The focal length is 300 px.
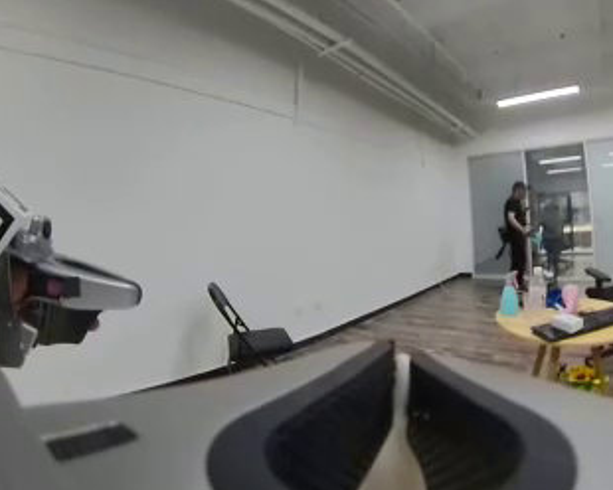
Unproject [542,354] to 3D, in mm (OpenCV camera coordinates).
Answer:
(1048, 569, 1088)

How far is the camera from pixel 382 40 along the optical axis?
10.329 feet

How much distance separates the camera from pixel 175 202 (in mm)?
2117

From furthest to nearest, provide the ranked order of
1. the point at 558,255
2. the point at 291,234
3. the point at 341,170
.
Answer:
the point at 558,255 → the point at 341,170 → the point at 291,234

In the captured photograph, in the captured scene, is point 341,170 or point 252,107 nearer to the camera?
point 252,107

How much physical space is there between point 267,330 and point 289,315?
0.629 meters

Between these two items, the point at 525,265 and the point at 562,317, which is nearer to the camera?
the point at 562,317

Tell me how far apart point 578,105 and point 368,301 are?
15.103 feet

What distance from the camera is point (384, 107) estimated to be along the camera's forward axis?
3623 mm

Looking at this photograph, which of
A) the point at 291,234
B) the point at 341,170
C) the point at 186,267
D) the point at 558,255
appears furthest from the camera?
the point at 558,255

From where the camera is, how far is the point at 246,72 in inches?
93.34

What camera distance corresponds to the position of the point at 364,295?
11.136 ft

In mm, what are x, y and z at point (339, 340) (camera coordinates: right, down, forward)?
(287, 933, 2904)

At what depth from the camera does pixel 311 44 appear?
7.658 ft

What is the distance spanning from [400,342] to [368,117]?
8.585 ft

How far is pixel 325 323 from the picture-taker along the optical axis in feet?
9.902

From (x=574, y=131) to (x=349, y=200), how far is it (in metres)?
3.977

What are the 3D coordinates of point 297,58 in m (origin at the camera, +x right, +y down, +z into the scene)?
(-0.180, -1.839, 2.695)

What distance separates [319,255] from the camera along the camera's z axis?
9.754 feet

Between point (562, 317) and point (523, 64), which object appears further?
point (523, 64)

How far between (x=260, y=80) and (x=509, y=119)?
437.5cm

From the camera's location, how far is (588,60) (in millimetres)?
2623

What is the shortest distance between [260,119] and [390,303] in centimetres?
263.6
